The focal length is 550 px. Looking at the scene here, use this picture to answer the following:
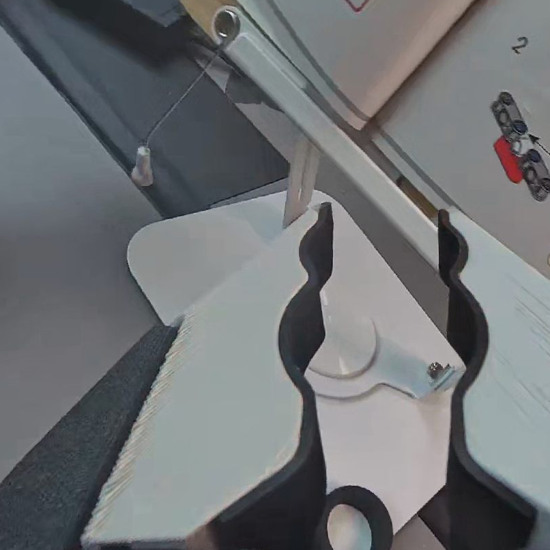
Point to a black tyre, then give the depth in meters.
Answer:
[380,530], 0.273 meters

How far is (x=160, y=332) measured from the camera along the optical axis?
0.324 feet

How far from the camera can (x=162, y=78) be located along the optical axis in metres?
0.445

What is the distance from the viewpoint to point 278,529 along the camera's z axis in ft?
0.237

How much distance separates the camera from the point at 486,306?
0.306 ft

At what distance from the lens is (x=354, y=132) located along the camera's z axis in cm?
19.6

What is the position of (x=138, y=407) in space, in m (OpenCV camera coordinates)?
(-0.018, 0.019, 0.085)

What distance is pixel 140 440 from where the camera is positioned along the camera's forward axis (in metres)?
0.080

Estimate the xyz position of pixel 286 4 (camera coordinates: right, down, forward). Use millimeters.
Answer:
(6, -97, 199)

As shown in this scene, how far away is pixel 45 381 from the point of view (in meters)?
0.289

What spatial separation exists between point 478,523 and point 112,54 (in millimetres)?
445

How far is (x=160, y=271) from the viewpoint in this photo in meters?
0.339
